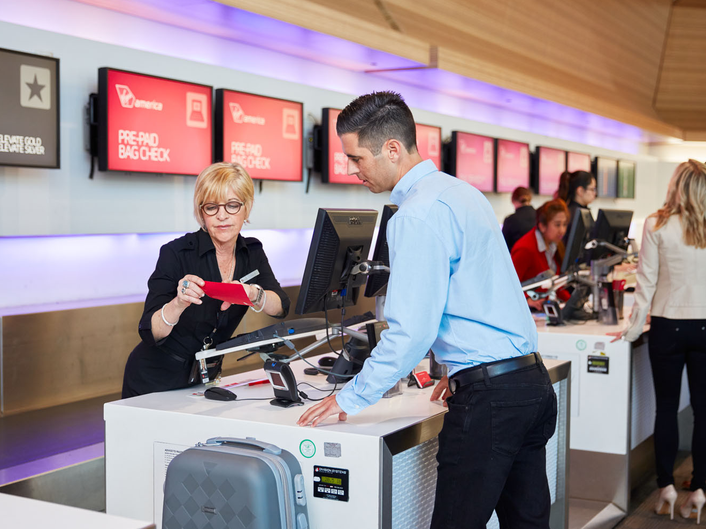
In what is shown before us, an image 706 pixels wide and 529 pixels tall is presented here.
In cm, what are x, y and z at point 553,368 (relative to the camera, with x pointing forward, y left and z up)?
(287, -71, -37)

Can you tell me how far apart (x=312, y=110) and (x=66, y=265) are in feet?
7.57

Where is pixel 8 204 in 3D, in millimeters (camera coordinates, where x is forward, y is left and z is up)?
(3960, 1704, 295)

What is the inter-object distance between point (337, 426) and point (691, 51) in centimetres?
1112

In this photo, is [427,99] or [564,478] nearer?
[564,478]

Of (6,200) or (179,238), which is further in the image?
(6,200)

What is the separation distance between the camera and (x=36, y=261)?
423 cm

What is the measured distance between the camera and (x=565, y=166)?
33.2 feet

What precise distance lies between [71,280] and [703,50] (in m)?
10.2

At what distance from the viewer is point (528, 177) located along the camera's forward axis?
9157 millimetres

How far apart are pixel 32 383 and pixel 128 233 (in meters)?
1.10

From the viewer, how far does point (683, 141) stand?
40.4 ft

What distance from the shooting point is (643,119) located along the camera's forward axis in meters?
10.5

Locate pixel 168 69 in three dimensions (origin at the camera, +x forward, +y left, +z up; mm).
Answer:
(4775, 1097, 1163)

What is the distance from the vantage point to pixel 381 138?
1940mm

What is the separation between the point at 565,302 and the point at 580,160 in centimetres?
659

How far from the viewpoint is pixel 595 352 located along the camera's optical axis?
3902mm

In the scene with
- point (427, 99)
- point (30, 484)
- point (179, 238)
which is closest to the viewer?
point (179, 238)

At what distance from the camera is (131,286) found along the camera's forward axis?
4805 millimetres

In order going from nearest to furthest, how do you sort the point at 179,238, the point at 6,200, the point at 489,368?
the point at 489,368
the point at 179,238
the point at 6,200

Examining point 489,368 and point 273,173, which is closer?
point 489,368

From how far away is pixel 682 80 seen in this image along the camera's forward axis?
11669 mm

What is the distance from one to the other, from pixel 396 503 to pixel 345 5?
385 cm
